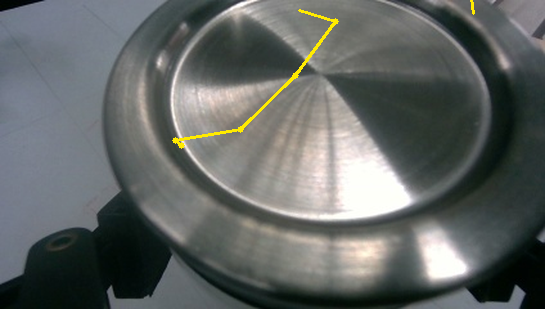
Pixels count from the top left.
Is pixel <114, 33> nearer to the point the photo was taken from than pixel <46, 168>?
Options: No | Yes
No

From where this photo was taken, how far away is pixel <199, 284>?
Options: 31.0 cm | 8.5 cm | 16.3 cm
16.3 cm

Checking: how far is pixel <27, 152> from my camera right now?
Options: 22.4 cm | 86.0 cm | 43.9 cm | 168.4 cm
22.4 cm

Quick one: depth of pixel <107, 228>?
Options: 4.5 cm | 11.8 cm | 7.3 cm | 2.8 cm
7.3 cm

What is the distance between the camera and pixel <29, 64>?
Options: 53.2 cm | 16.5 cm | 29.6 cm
29.6 cm

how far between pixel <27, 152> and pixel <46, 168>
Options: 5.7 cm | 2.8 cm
2.8 cm

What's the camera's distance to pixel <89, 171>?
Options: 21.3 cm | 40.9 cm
21.3 cm

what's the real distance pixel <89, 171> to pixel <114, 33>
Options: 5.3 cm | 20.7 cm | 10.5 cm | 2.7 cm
20.7 cm

